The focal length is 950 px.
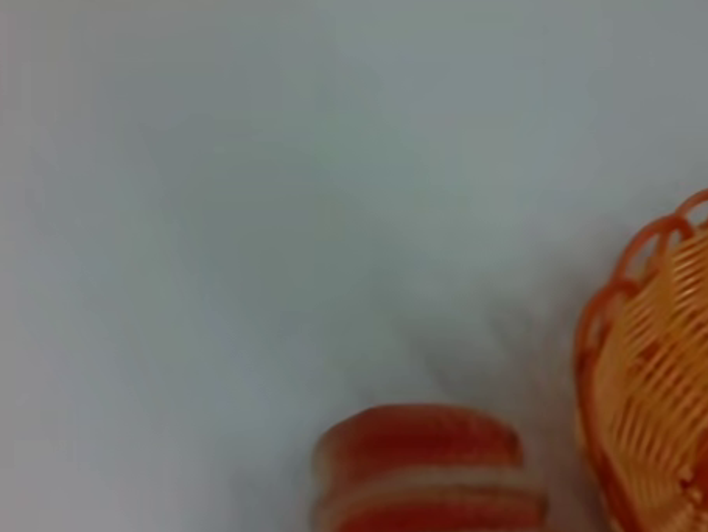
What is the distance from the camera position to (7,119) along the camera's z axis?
11.28 inches

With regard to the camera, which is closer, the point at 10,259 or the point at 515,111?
the point at 10,259

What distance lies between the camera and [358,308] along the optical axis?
11.25 inches

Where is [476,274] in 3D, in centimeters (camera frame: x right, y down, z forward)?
(3.9, 0.3, 30.6)

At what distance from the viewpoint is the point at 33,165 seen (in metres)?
0.280

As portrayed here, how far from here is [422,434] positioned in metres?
0.227

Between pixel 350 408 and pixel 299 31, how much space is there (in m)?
0.148

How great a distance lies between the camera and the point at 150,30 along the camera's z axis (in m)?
0.323

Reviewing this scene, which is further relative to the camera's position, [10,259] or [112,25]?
[112,25]

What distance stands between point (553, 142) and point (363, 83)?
2.85 inches

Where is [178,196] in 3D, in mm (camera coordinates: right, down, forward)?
(-54, -21, 289)

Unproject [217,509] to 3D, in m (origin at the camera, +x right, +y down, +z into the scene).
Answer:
(-0.035, 0.062, 0.239)

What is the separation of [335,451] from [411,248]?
9.4cm

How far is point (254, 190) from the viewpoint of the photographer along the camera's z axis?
0.299 m

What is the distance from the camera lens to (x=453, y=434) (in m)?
0.228

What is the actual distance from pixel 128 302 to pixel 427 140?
12.4cm

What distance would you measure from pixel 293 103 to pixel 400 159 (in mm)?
41

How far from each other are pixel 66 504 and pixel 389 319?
0.356 ft

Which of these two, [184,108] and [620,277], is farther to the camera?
[184,108]

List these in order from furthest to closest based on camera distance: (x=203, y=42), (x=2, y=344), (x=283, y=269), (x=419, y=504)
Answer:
(x=203, y=42)
(x=283, y=269)
(x=2, y=344)
(x=419, y=504)

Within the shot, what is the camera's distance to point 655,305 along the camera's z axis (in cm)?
27.9

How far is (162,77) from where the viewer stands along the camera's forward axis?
314 millimetres

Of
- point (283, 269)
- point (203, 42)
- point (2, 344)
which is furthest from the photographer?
point (203, 42)
